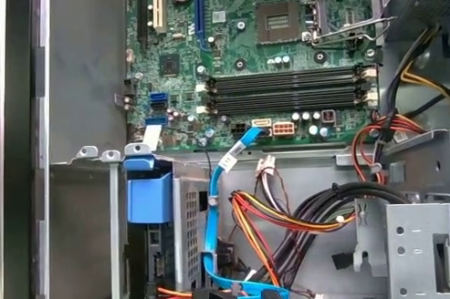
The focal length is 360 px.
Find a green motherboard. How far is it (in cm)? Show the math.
Location: (225, 57)
Edges: (128, 46), (375, 46)
Apparent size = 375 - 128 = 247 px
Actual size ≈ 24.4 cm
Distance = focal length · actual size / apparent size = 360 · 24.4 / 247 = 35.6 cm
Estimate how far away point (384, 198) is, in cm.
25.0
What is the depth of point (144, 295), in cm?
21.5
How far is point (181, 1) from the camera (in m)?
0.365
